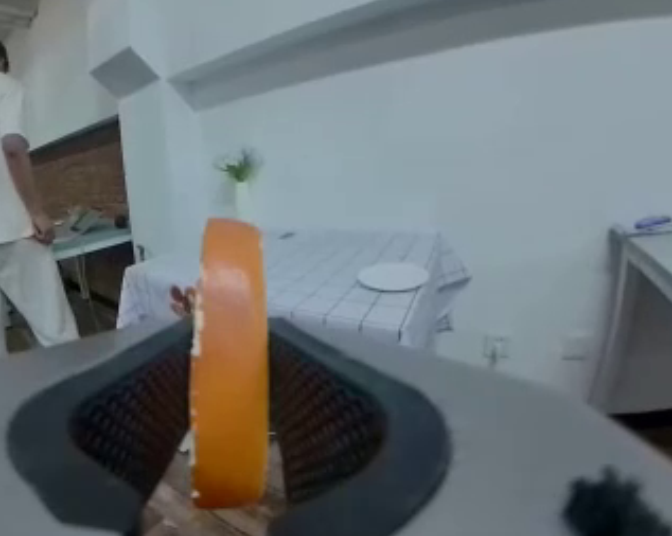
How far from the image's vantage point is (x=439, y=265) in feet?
3.10

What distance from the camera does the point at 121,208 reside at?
1.59 meters

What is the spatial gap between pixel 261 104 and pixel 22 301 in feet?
3.69

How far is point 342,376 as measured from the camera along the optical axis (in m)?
0.09

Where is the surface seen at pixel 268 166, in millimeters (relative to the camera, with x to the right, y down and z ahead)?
(-240, -367, 1121)

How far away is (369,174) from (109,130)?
1.56m

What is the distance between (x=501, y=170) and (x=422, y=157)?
0.716ft

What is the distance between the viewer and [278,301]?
0.66 m

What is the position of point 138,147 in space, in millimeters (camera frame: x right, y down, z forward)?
(-847, -490, 1138)

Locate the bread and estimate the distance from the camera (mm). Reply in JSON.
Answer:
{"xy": [230, 356], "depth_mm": 109}

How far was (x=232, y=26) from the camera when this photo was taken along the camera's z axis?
813mm

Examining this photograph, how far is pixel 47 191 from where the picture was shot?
2039mm

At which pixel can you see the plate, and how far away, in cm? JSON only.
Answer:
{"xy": [395, 278], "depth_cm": 72.4}

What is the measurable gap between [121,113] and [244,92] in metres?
0.66

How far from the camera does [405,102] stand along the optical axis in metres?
0.86

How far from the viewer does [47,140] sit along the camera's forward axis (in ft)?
5.43

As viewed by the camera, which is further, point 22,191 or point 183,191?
point 183,191

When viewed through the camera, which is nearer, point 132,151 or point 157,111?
point 157,111

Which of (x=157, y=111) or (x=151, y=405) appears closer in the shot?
(x=151, y=405)
